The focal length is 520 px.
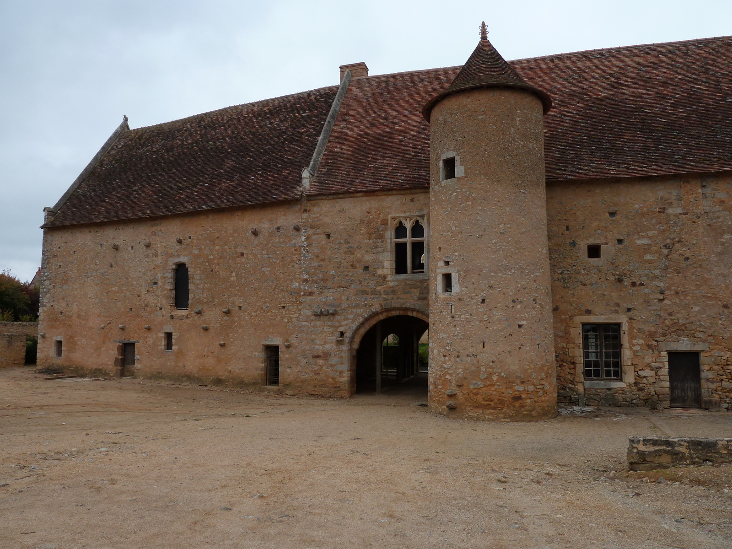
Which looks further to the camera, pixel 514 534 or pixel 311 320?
pixel 311 320

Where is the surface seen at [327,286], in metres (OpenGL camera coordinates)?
(-1.02, -0.32, -13.97)

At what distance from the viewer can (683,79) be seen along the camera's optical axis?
14.0m

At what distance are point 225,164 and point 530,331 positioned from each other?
11.1 meters

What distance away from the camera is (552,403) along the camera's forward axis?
35.7 feet

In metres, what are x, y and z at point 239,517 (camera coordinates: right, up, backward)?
(-1.29, -2.50, -5.38)

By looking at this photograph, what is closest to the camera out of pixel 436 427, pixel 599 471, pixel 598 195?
pixel 599 471

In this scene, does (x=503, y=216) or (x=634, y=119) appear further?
(x=634, y=119)

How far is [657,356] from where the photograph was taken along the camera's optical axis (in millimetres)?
11719

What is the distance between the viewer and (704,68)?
14188 mm

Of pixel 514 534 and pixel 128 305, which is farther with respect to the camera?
pixel 128 305

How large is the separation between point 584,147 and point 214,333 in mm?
11265

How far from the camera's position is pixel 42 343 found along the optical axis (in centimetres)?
1869

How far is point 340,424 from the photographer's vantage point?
10.3m

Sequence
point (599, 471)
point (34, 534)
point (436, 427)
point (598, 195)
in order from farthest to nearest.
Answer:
point (598, 195) > point (436, 427) > point (599, 471) > point (34, 534)

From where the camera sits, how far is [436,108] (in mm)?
11984

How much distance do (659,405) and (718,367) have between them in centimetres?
148

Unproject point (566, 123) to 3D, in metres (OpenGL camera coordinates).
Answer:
(5.24, 3.94, -13.70)

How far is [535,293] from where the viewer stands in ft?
35.5

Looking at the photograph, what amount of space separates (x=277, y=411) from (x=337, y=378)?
2.27m

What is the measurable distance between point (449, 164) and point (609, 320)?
5094 mm

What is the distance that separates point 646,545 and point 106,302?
17.0 meters

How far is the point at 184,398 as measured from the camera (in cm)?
1380
